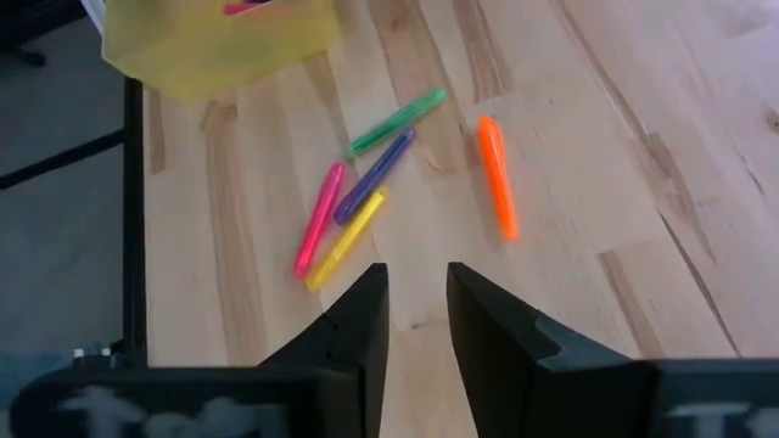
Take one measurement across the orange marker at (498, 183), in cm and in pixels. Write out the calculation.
Real size ≈ 8.8 cm
Opposite edges: (487, 116), (507, 238)
Size in pixels = √((507 − 487)² + (238 − 116)²) = 124 px
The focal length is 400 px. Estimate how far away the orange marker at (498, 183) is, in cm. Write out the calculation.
Distance from the camera = focal length × real size ÷ size in pixels = 400 × 8.8 ÷ 124 = 28.4 cm
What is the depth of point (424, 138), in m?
0.293
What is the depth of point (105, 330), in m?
1.290
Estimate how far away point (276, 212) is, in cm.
30.4
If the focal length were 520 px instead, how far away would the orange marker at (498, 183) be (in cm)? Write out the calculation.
Distance from the camera = focal length × real size ÷ size in pixels = 520 × 8.8 ÷ 124 = 36.9 cm
